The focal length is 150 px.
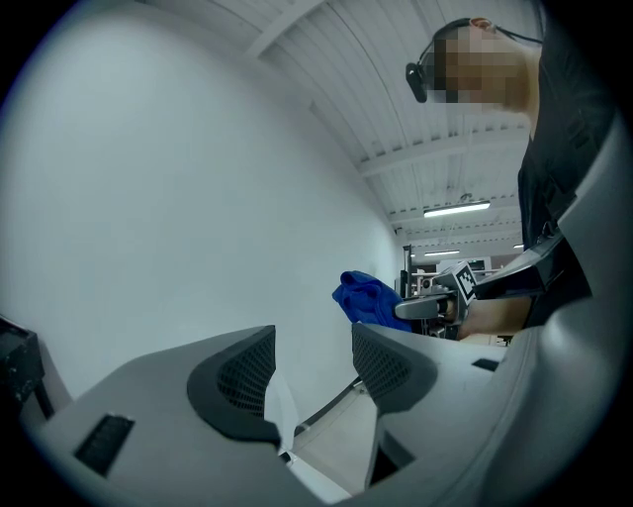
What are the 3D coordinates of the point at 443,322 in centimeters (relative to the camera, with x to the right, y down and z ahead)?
(21.7, 12.0, 19.5)

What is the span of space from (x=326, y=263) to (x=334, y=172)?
87.4 centimetres

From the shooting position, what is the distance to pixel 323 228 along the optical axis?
1.056m

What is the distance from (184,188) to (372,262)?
6.112ft

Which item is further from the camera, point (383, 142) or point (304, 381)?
point (383, 142)

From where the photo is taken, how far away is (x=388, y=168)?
1590 mm

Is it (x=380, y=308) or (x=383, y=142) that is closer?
(x=380, y=308)

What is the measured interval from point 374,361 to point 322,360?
1.077 metres

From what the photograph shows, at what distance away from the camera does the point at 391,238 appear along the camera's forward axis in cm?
291.2

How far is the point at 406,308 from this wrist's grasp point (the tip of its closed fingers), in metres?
0.156

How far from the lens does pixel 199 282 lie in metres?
0.432

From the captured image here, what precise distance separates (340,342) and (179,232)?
1246mm

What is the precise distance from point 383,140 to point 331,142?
23.63 inches

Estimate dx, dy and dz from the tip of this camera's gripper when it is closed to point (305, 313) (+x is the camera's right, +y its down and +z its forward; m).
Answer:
(-0.072, 0.299, 0.709)

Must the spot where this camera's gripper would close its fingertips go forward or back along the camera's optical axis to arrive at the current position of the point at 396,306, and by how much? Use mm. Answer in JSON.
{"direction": "forward", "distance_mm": 92}

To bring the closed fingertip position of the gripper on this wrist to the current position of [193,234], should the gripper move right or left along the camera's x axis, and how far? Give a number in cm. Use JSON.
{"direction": "left", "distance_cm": 43.6}

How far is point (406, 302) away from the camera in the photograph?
0.200 meters

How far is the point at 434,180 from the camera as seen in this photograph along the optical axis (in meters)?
1.749

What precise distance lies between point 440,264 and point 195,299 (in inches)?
236.98

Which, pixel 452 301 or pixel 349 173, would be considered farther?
pixel 349 173

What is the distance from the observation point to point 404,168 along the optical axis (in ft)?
5.499

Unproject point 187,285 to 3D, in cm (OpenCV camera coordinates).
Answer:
(-43.0, 11.2, 40.1)

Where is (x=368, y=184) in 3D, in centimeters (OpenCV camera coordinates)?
(79.3, -102.9, 209.4)

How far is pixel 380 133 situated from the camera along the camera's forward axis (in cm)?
129.5

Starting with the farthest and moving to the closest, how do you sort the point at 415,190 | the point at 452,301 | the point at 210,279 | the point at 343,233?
the point at 415,190, the point at 343,233, the point at 210,279, the point at 452,301

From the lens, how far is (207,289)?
0.448 m

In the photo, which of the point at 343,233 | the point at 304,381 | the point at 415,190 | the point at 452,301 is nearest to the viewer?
the point at 452,301
